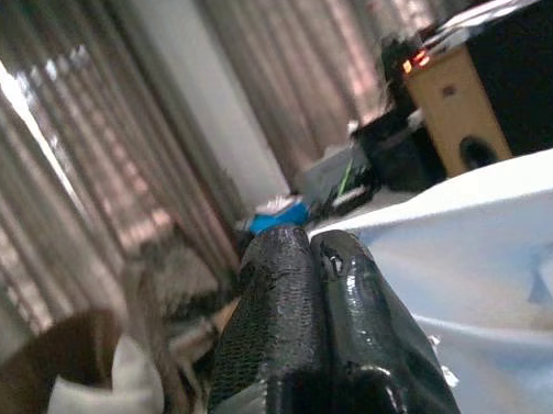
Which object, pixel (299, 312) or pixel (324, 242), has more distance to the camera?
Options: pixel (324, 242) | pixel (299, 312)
pixel (324, 242)

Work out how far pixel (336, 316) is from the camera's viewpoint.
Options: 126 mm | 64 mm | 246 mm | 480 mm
64 mm

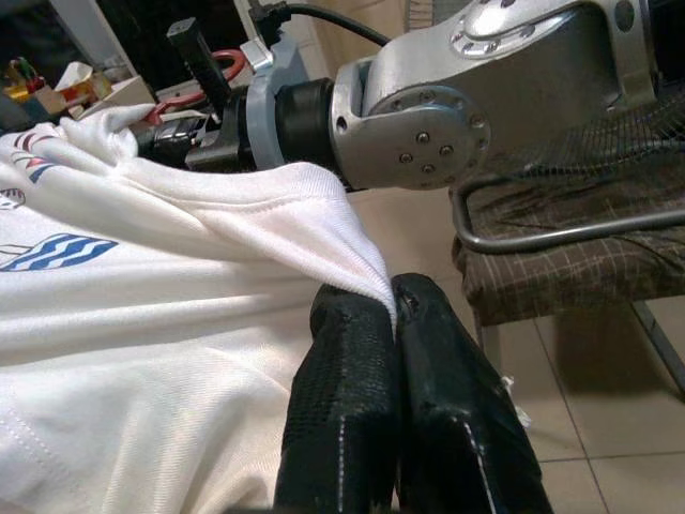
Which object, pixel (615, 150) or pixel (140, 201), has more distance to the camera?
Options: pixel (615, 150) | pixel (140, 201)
pixel (615, 150)

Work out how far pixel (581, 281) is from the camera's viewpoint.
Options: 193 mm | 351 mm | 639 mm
639 mm

